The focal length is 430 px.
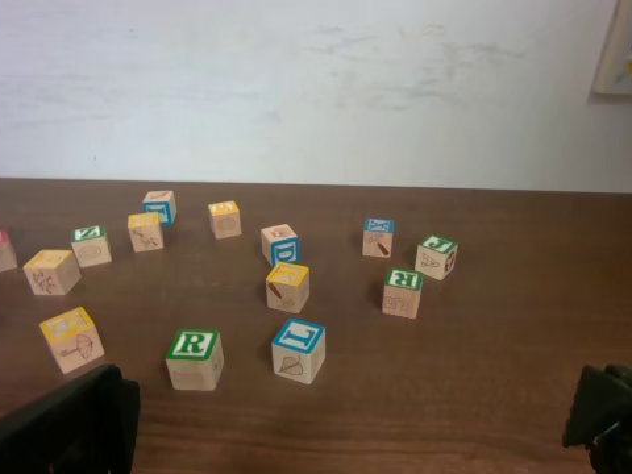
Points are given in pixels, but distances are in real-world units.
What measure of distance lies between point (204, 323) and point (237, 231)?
0.518 ft

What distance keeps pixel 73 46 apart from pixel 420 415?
0.60 meters

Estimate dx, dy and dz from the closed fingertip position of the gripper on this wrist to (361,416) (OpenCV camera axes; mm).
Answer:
(28, 90, 199)

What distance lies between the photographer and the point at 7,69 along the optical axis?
0.58 meters

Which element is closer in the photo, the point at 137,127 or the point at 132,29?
the point at 132,29

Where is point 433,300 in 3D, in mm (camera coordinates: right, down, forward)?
(113, 61, 405)

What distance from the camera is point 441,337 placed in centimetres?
36.2

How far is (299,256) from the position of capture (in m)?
0.47

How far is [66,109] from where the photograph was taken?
1.994ft

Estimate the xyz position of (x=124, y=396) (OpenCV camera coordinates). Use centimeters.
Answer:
(-3.7, 3.1, 8.4)

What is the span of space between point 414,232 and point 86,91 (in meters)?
0.48

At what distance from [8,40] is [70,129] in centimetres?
12.5

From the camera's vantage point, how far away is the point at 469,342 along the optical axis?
35.5 cm

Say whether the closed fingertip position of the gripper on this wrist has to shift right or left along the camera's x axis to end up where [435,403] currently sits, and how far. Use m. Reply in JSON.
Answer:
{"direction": "right", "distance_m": 0.081}

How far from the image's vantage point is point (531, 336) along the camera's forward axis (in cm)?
36.1

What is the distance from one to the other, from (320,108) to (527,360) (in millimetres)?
409

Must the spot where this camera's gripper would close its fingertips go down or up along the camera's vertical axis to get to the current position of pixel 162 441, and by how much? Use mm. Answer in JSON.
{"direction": "down", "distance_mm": 98}

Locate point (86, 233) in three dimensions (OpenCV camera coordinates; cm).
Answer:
(-23.9, -0.3, 45.4)

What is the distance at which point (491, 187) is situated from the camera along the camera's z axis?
63.5 centimetres

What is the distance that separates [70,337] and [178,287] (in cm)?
11.4

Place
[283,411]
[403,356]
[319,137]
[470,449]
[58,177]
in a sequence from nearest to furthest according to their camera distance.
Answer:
[470,449], [283,411], [403,356], [319,137], [58,177]

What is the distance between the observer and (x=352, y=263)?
0.46 meters

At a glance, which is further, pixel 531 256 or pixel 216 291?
pixel 531 256

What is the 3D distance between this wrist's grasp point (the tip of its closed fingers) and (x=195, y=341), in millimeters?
235

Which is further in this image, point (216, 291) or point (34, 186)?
point (34, 186)

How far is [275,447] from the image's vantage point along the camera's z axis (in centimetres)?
27.4

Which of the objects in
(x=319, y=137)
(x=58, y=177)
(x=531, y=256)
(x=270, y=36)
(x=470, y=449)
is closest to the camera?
(x=470, y=449)
